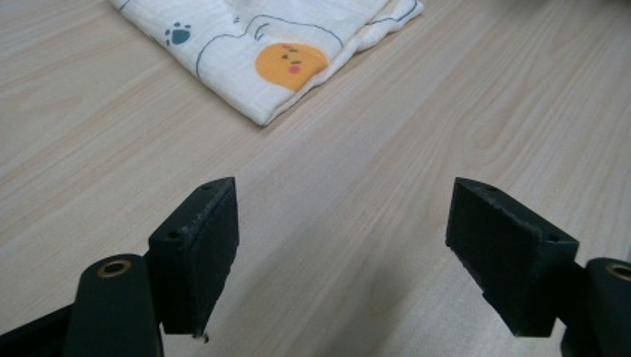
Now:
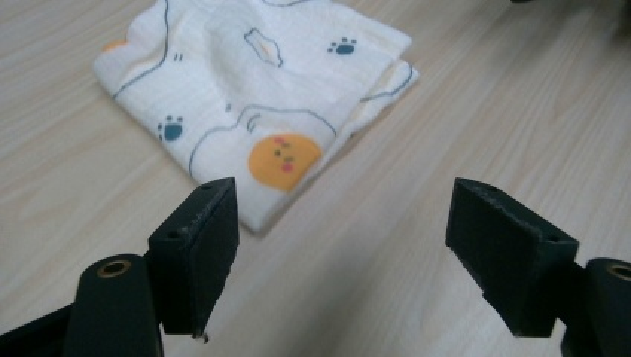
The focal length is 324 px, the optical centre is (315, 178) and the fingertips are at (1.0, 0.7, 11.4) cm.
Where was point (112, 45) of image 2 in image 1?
out of view
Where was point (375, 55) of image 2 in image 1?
out of view
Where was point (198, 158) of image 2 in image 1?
[206, 57]
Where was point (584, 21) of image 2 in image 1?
out of view
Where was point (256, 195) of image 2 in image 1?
[263, 90]
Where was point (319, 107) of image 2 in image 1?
[326, 23]
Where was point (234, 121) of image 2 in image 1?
[242, 31]
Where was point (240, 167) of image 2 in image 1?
[247, 66]
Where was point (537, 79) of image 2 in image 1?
[539, 17]
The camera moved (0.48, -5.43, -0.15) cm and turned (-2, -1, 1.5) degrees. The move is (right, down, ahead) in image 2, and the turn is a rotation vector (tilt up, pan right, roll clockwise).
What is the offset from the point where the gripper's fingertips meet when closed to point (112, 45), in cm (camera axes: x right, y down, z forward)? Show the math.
Same point in image 1: out of view, so can't triangulate
Estimated depth: about 19.3 cm
Right of the camera: about -12.3 cm
Down from the camera: about -8.0 cm
From the fingertips = (right, down, depth) - fingertips = (-12.3, -8.0, 19.3) - (1.0, 0.7, 11.4) = (-13.3, -8.7, 7.9) cm
If I closed now, would that point be between the fingertips? no
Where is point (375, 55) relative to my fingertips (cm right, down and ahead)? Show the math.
Same point in image 1: out of view, so can't triangulate
Estimated depth: about 19.6 cm
Right of the camera = (x - centre x) * depth / focal length = (375 - 315) * 19.6 / 324 = 3.6 cm
Down from the camera = (y - centre y) * depth / focal length = (55 - 178) * 19.6 / 324 = -7.4 cm
From the fingertips = (right, down, depth) - fingertips = (3.6, -7.4, 19.6) - (1.0, 0.7, 11.4) = (2.6, -8.1, 8.2) cm
If I closed now, would that point be between the fingertips? no
